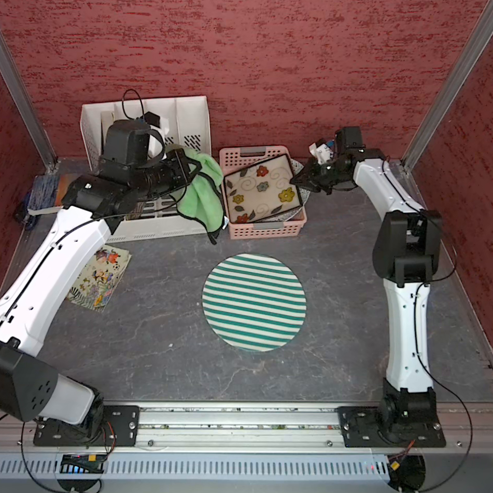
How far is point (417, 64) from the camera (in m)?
1.001
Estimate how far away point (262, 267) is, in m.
0.984
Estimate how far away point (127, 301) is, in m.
0.927
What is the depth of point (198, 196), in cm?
76.5
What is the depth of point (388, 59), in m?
0.990
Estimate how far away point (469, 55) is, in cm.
95.4
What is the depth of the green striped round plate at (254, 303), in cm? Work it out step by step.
True size ≈ 26.3 cm
Edges: (200, 303), (307, 303)
Size in pixels = 307 − 200 = 107 px
Focal length ≈ 380 px
Depth = focal length × true size ÷ size in pixels = 380 × 26.3 ÷ 107 = 93.4 cm
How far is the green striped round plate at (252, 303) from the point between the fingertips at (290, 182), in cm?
34.6
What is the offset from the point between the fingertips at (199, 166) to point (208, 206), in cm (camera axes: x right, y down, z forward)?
1.7, 8.0, 2.5
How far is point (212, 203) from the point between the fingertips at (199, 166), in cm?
8.7
